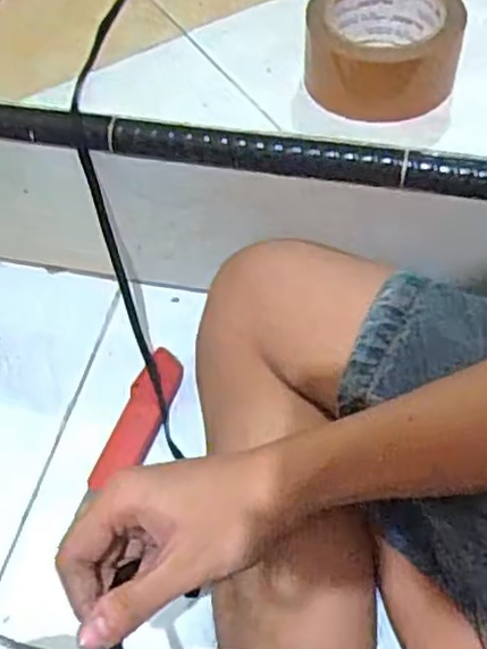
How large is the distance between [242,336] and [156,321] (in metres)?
0.167

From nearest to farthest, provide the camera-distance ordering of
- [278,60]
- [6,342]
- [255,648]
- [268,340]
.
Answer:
[255,648] → [268,340] → [278,60] → [6,342]

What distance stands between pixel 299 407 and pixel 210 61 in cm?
26.1

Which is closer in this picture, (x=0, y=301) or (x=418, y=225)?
(x=418, y=225)

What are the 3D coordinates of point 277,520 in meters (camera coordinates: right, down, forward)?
(0.016, 0.094, 0.363)

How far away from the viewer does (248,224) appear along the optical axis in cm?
54.5

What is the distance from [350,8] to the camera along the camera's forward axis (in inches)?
20.58

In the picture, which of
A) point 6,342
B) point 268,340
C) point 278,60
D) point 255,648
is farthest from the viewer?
point 6,342

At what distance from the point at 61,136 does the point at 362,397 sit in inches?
11.01

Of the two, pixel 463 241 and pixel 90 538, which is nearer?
pixel 90 538

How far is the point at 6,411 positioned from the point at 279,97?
0.316 metres

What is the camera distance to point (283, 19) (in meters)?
0.571

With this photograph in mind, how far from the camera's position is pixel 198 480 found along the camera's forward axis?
1.219 ft

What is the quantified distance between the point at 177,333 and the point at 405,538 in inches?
10.79

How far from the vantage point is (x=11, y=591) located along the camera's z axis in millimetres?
512

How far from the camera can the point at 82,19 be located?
1.903 feet

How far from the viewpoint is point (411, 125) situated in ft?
1.633

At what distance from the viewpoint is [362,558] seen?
418mm

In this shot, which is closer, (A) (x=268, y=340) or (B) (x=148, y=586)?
(B) (x=148, y=586)

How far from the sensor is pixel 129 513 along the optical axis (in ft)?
1.212

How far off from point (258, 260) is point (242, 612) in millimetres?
216

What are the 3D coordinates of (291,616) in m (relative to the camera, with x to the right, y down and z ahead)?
(0.026, 0.158, 0.411)

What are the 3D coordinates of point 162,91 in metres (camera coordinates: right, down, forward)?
(-0.056, -0.162, 0.522)
